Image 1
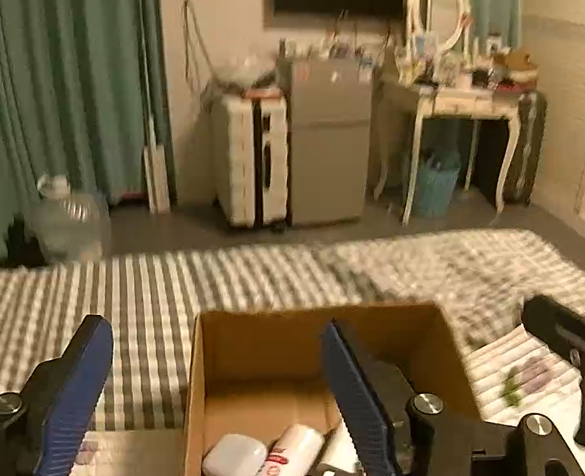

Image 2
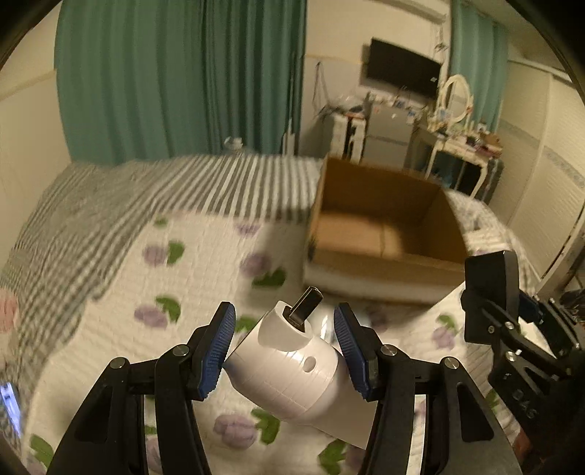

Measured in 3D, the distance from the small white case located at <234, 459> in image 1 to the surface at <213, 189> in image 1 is 2.00 m.
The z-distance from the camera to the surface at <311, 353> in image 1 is 0.37 m.
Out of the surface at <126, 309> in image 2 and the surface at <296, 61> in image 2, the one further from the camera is the surface at <296, 61> in image 2.
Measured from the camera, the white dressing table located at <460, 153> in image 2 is 1.38 m away.
